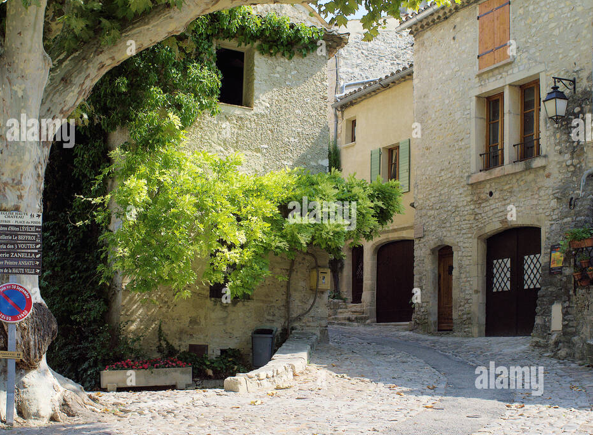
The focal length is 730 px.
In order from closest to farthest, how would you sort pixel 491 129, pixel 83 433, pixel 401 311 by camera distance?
pixel 83 433 < pixel 491 129 < pixel 401 311

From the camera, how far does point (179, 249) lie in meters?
9.94

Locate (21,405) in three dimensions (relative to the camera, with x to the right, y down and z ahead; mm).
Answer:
(-2632, 1802, 7022)

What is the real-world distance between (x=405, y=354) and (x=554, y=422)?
5.52 metres

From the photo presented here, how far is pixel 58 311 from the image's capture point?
1154 centimetres

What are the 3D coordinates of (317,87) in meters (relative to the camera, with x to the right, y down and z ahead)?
(0.40, -2.43, 13.78)

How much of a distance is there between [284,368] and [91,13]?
469cm

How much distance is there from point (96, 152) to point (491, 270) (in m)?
8.79

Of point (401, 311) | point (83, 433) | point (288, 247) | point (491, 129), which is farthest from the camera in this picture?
point (401, 311)

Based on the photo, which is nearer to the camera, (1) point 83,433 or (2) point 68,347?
(1) point 83,433

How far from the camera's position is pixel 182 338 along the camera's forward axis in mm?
11838

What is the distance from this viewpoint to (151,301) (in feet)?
37.1

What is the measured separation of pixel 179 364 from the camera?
1079 cm

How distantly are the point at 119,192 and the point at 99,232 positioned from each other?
6.41 feet

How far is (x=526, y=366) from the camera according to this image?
10896 millimetres

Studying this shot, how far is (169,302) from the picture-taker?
11.8 meters

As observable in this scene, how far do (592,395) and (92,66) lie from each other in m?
6.79

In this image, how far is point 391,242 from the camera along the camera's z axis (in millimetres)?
20360

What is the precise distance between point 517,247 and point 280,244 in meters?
6.58

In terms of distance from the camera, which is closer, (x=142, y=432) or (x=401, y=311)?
(x=142, y=432)

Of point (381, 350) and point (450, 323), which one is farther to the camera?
point (450, 323)

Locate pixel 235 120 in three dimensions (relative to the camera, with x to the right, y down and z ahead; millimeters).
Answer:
(-1059, -1678, 12816)

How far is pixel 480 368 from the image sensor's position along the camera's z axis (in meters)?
10.8
